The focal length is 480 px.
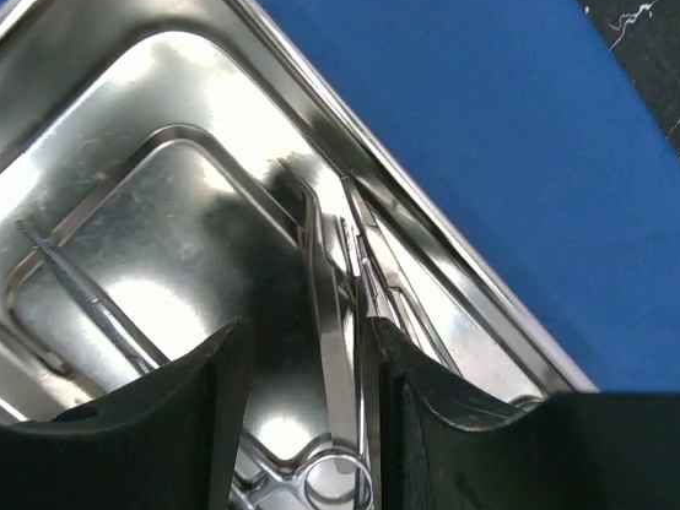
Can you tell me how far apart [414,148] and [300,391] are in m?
0.098

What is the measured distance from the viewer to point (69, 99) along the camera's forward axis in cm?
15.3

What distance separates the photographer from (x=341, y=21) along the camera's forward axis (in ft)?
0.537

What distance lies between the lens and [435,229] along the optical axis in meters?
0.169

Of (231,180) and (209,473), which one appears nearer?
(209,473)

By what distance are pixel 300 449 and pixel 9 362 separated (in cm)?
10.7

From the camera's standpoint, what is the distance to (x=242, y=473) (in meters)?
0.178

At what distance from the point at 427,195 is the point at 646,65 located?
101 mm

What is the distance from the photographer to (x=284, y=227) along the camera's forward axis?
17.0 centimetres

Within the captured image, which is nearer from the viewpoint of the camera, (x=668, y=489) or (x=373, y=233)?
(x=668, y=489)

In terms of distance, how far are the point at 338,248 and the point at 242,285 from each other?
0.036 m

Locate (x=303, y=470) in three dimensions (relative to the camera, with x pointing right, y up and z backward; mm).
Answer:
(-14, -82, -181)

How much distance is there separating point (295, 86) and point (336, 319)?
0.082 metres

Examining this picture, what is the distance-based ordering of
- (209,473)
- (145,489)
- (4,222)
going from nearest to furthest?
(145,489) < (209,473) < (4,222)

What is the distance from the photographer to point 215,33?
158 mm

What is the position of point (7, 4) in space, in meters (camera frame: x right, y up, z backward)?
(-0.077, 0.058, -0.111)

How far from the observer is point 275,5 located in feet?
0.524

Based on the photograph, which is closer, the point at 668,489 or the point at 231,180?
the point at 668,489

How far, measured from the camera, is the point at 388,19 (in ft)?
0.543

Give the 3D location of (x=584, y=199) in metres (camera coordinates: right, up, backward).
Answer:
(0.092, 0.021, -0.183)

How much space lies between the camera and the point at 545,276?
185 mm

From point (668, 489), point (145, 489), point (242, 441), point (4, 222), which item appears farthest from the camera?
point (242, 441)

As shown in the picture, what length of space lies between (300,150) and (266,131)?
13 millimetres
